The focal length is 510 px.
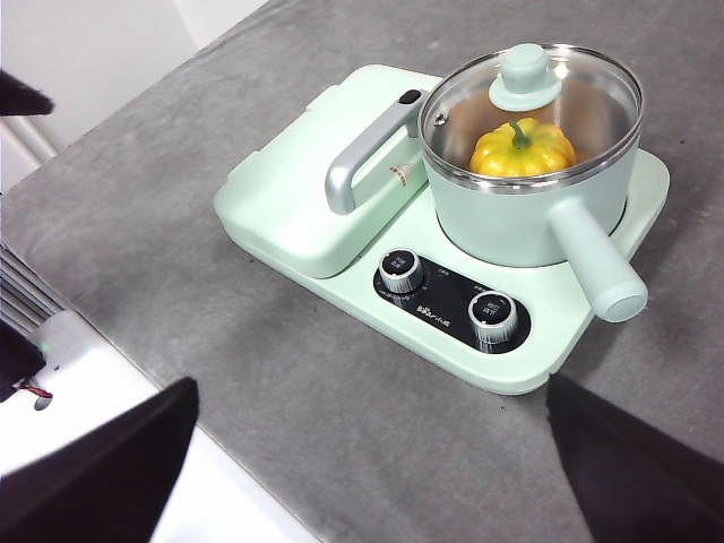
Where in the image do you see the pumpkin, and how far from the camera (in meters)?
(522, 147), 0.404 meters

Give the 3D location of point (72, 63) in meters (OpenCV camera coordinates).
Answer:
(-0.721, -0.499, 1.239)

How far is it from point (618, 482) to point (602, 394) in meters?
0.32

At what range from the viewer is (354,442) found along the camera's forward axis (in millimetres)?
399

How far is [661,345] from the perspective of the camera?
0.39 metres

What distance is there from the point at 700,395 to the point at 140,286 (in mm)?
538

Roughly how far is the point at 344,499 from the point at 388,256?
0.19 metres

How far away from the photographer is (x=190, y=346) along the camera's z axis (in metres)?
0.50

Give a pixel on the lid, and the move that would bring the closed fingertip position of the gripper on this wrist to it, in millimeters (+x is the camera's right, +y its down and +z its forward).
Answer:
(522, 78), offset (97, -154, 210)

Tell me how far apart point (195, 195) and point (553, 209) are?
46.9 cm

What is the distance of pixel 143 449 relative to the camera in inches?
3.85

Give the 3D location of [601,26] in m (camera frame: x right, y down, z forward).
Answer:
(0.298, -0.315, 0.663)

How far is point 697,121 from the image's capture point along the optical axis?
51.9cm

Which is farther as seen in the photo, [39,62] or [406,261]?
[39,62]

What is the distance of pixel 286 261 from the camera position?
449 millimetres

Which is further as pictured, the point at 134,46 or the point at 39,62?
the point at 134,46

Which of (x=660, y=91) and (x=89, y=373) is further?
(x=660, y=91)

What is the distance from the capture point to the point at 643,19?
0.65 meters

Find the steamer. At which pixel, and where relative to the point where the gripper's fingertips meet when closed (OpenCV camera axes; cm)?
(515, 208), offset (9.7, -7.1, 22.4)

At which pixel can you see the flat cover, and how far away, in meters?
[300,199], 0.460 meters

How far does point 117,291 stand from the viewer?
0.58 meters
